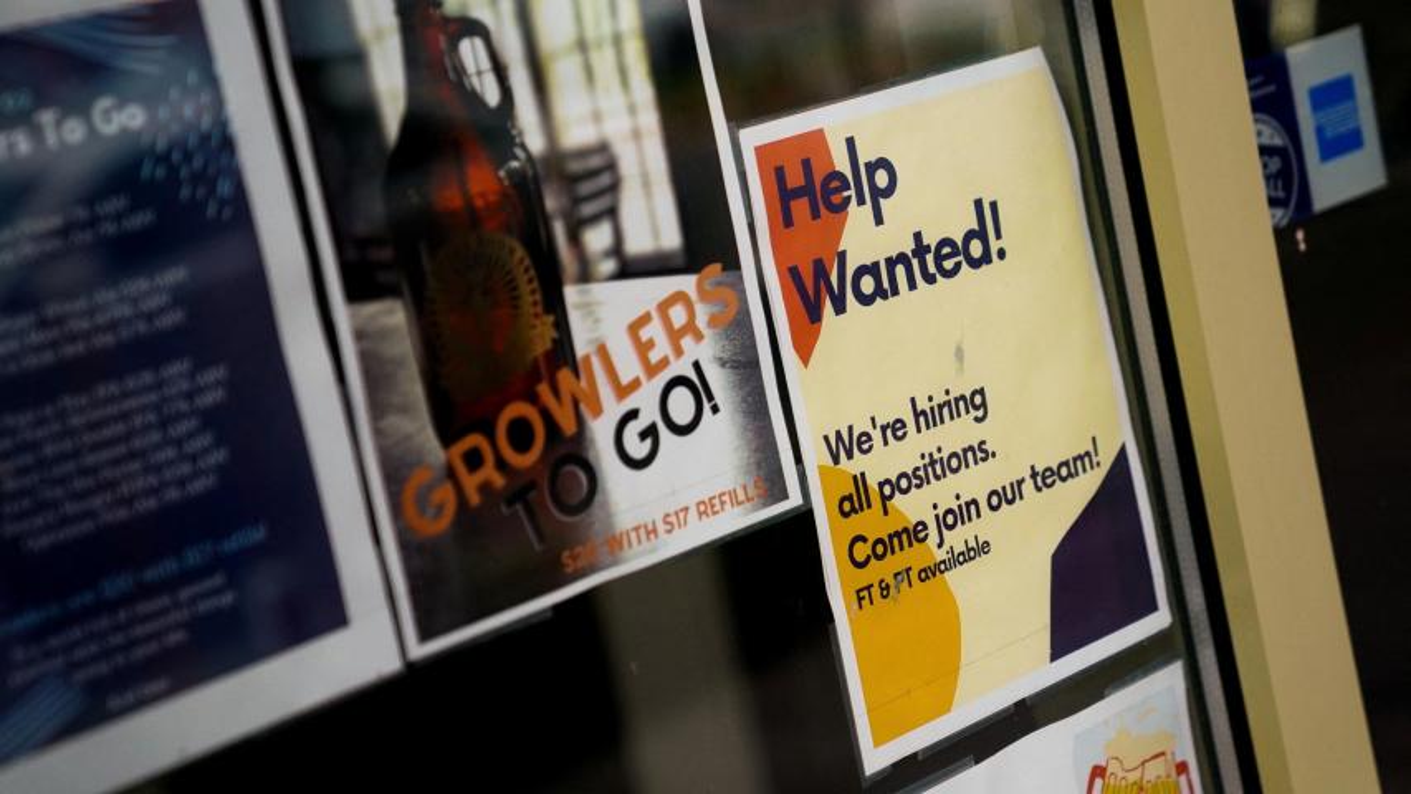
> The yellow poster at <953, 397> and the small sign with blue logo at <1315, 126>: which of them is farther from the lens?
the small sign with blue logo
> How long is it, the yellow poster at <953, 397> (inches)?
10.8 inches
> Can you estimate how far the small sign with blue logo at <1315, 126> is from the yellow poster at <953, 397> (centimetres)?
34.8 centimetres
